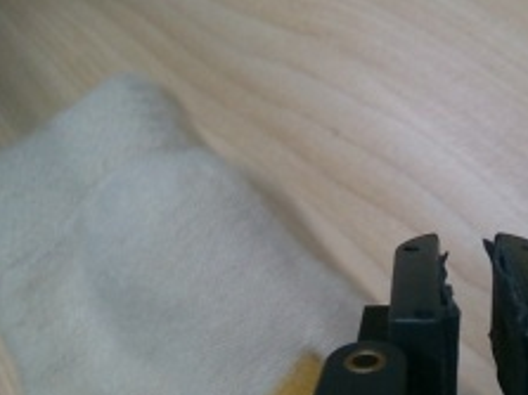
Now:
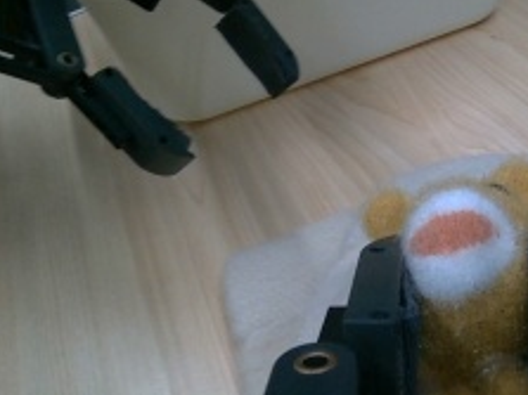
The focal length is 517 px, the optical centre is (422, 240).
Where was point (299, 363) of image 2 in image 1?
on the gripper
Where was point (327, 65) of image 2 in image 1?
out of view
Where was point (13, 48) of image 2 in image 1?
moved
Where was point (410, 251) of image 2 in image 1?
moved
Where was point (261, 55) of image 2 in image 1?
moved
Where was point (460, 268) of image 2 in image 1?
moved
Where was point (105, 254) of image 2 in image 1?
out of view
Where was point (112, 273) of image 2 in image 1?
out of view
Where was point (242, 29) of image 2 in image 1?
moved
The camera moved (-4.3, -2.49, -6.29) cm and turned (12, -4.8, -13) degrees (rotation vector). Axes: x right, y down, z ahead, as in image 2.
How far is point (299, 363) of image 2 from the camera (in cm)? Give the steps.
Match in image 1: it moves with the camera, so can't triangulate
Estimated depth ≈ 6.8 cm
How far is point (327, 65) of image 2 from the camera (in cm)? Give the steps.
Match in image 1: out of view, so can't triangulate
Estimated depth ≈ 34.6 cm
